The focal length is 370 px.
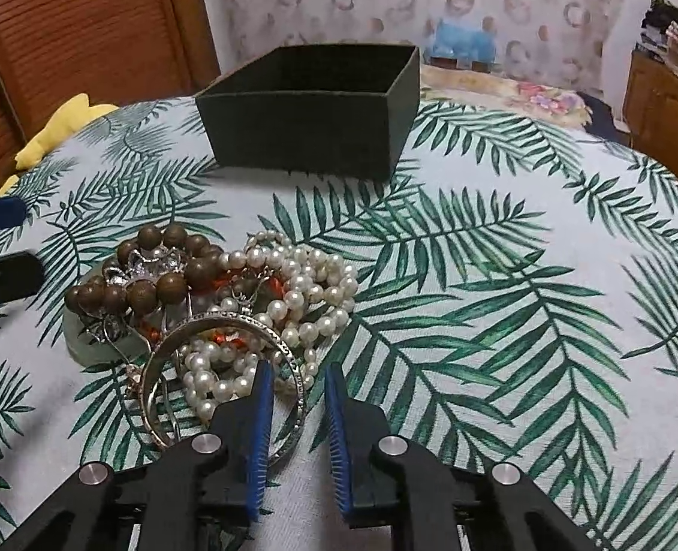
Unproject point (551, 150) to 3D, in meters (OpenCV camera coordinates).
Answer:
(0.167, -0.096, 0.241)

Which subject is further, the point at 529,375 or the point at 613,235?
the point at 613,235

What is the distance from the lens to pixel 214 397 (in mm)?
117

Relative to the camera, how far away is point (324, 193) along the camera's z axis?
217 millimetres

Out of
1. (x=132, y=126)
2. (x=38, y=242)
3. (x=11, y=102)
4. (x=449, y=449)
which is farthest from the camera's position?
(x=11, y=102)

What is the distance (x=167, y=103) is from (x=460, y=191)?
1.194 ft

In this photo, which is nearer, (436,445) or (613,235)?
(436,445)

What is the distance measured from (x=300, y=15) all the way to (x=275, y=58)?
197.5 centimetres

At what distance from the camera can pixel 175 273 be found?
148 millimetres

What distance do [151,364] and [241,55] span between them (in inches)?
97.30

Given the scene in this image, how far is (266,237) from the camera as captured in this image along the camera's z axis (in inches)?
7.54

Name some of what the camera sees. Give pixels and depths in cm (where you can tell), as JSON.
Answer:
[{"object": "open black box", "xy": [313, 119], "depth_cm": 20.0}, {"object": "white pearl necklace", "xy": [301, 286]}, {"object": "round table", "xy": [541, 298], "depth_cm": 15.3}, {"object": "brown wooden bead bracelet", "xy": [157, 274]}, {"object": "silver bangle", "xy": [217, 358]}]

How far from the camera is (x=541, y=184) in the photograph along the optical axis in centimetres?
21.0

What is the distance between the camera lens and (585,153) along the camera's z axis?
23.9cm

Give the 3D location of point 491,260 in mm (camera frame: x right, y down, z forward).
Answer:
(75, -8, 171)

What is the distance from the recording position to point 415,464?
0.073 m

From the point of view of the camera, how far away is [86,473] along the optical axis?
5.8cm

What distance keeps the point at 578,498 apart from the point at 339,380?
0.101m
